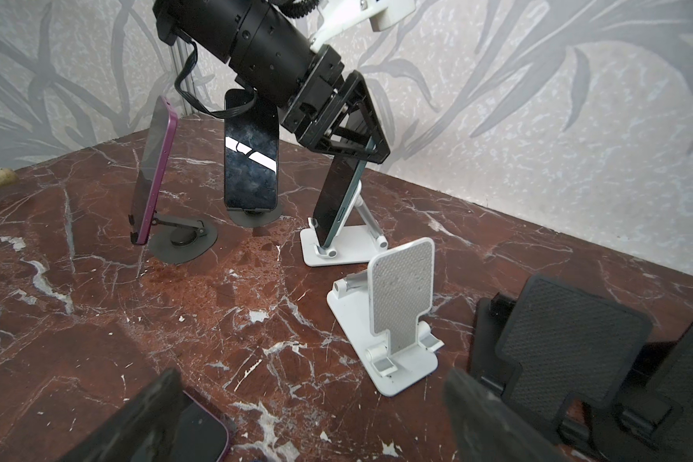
Q: How far forward is the dark phone @ (250, 130), measured from the fingertips along where the gripper points?
A: 303 mm in the pointing direction.
Q: Relative distance to fingertips: is the purple phone @ (165, 118) or the round stand @ (245, 219) closer?
A: My pick is the purple phone.
Q: I'm trying to aim at the dark phone @ (250, 130) — tell me the sideways and up/down shift.
A: Adjust 83 mm to the left and 43 mm up.
Q: Is the tool tip left of the white phone stand @ (380, 300)?
A: yep
